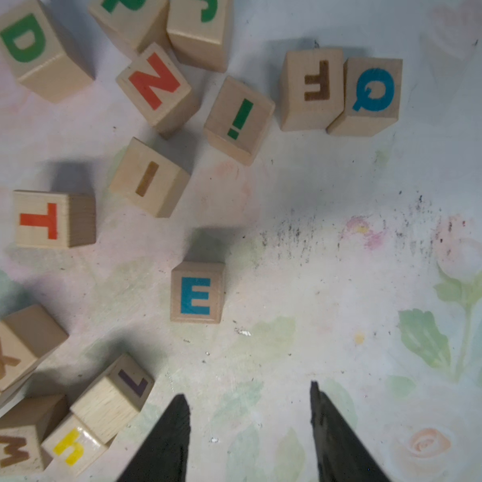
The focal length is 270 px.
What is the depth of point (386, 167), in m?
0.178
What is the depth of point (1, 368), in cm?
15.6
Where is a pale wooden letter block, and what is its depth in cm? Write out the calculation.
Pixel: (235, 129)
Opposite edges: (212, 108), (266, 134)
Apparent span = √((266 − 212)² + (134 − 108)²) = 60 px
Physical span ≈ 3.1 cm
Distance from the camera = focal length × physical span / apparent span = 270 × 3.1 / 60 = 13.9 cm
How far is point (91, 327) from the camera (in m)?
0.185
